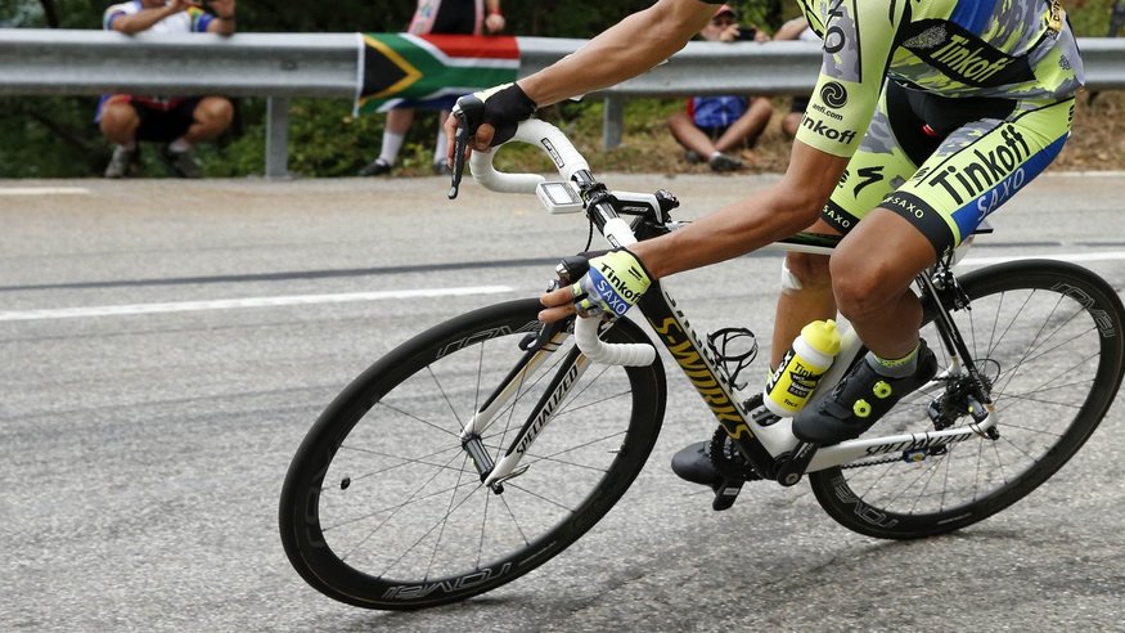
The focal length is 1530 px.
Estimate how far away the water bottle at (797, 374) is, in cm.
386.9
